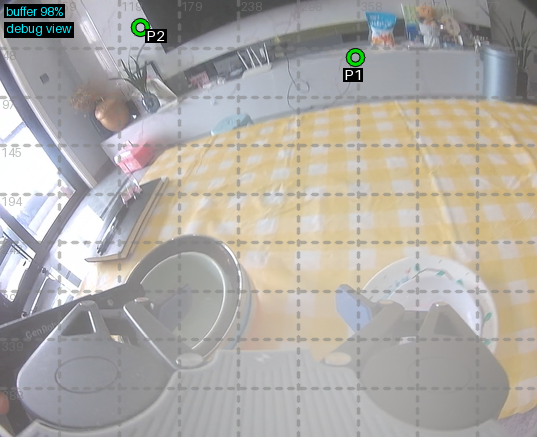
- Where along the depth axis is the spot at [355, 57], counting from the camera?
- about 1.16 meters
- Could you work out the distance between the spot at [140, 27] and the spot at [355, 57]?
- about 1.52 meters
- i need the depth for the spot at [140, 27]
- about 1.28 meters
